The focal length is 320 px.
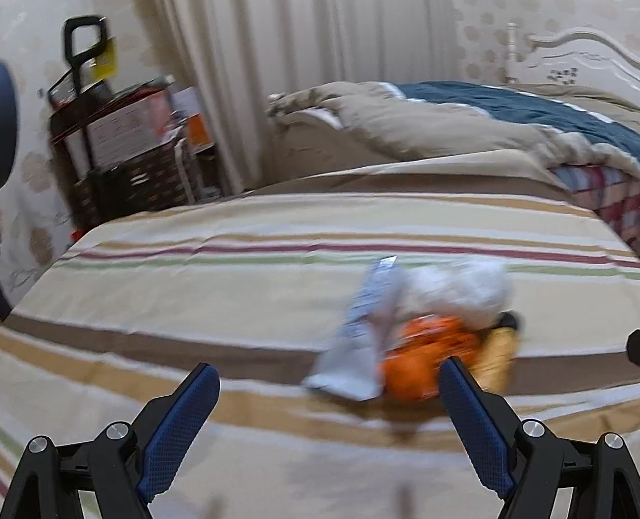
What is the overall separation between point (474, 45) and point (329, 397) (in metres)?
2.927

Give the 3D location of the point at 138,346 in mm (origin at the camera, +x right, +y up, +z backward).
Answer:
(-147, -68, -219)

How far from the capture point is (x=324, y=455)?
141mm

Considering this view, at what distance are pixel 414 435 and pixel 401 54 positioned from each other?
2419 millimetres

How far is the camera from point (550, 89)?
150.6 cm

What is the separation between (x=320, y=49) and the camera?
1.692 m

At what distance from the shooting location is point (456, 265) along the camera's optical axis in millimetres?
177

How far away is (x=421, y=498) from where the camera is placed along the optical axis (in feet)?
0.374

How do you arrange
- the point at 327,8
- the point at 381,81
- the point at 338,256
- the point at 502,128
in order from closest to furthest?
the point at 338,256 < the point at 502,128 < the point at 327,8 < the point at 381,81

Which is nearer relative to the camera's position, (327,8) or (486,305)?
(486,305)

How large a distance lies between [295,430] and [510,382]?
0.430 feet

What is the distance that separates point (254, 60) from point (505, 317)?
194.3 cm

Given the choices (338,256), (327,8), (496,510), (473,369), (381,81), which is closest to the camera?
(496,510)

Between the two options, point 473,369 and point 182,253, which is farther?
point 182,253

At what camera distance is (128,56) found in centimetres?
138.8

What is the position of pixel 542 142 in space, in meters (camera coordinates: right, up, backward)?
(0.404, 0.224, -0.451)

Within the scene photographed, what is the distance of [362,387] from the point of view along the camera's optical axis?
0.525 feet

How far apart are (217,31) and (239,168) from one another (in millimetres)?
900

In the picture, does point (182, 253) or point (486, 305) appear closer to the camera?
point (486, 305)

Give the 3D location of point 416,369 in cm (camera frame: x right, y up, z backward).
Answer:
(4.7, -5.3, -14.4)

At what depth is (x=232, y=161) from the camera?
6.021 feet

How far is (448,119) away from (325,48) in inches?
61.84

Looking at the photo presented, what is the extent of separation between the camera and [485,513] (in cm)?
9.9
